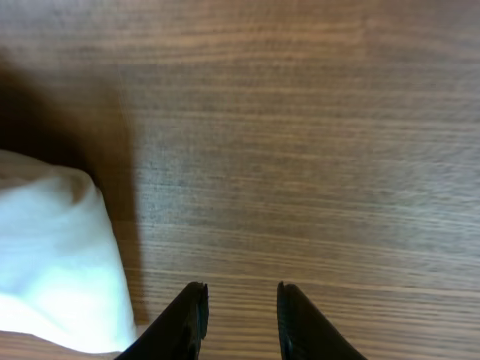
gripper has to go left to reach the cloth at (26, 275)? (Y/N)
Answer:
Y
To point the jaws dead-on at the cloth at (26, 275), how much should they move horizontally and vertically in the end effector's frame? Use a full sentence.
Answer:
To line the gripper up with the cloth at (26, 275) in its own frame, it should move 10 cm to the left and 3 cm down.
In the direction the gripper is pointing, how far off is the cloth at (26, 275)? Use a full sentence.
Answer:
Along where the gripper points, the separation between its tips and the cloth at (26, 275) is 4 cm.
